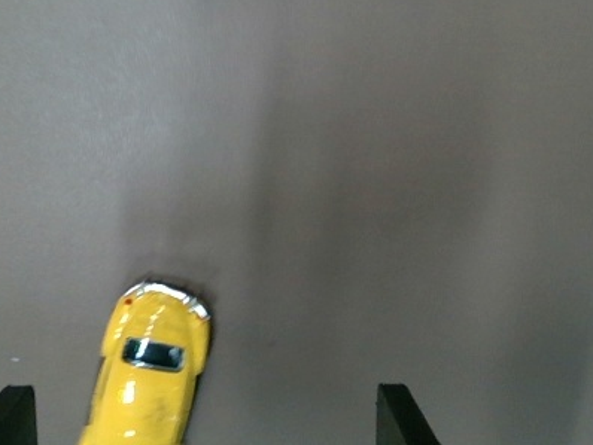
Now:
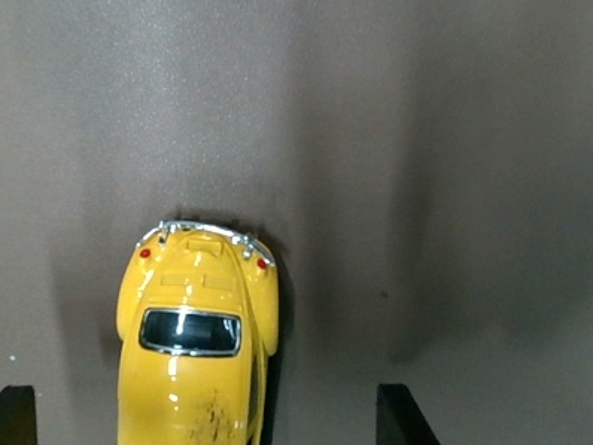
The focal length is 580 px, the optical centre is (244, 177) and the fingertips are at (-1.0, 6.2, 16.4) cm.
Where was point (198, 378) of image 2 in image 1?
[152, 384]
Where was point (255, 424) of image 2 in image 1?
[186, 414]
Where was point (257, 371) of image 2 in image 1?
[189, 383]
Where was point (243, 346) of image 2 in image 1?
[184, 366]
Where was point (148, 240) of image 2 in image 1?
[130, 293]
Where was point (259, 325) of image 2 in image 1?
[195, 354]
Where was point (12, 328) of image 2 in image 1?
[19, 338]
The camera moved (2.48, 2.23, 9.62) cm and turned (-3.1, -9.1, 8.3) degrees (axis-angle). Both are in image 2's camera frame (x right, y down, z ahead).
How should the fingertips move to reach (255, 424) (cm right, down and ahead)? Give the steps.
Same point in image 1: (186, 414)
Lens distortion: small
Corrected for the turn = (186, 414) rotated by (3.1, 9.1, -8.3) degrees = (310, 378)
Disparity in x = 310 - 255 = 55 px
Pixels from centre = 310 - 244 = 66 px
Depth = (focal length × move right - pixels from centre × move ahead) / disparity = (580 × 2.48 - 66 × 9.62) / 55 = (1438.4 - 634.92) / 55 = 803.48 / 55 = 14.6 cm
Right of the camera = (x - centre x) × depth / focal length = (255 - 244) × 14.6 / 580 = 0.3 cm
Down from the camera = (y - centre y) × depth / focal length = (424 - 177) × 14.6 / 580 = 6.2 cm
Offset = (right, down, depth) - fingertips = (0.3, 6.2, 14.6) - (-1.0, 6.2, 16.4) = (1.3, 0.0, -1.8) cm
Between the fingers? yes
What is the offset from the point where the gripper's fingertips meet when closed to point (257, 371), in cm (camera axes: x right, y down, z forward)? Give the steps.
Same point in image 1: (189, 383)
Lens distortion: small
Corrected for the turn = (189, 383) rotated by (3.1, 9.1, -8.3) degrees = (309, 348)
Disparity in x = 309 - 257 = 52 px
Pixels from centre = 309 - 244 = 65 px
Depth = (focal length × move right - pixels from centre × move ahead) / disparity = (580 × 2.48 - 65 × 9.62) / 52 = (1438.4 - 625.3) / 52 = 813.1 / 52 = 15.6 cm
Right of the camera = (x - centre x) × depth / focal length = (257 - 244) × 15.6 / 580 = 0.3 cm
Down from the camera = (y - centre y) × depth / focal length = (371 - 177) × 15.6 / 580 = 5.2 cm
Offset = (right, down, depth) - fingertips = (0.3, 5.2, 15.6) - (-1.0, 6.2, 16.4) = (1.3, -1.0, -0.8) cm
Between the fingers? yes
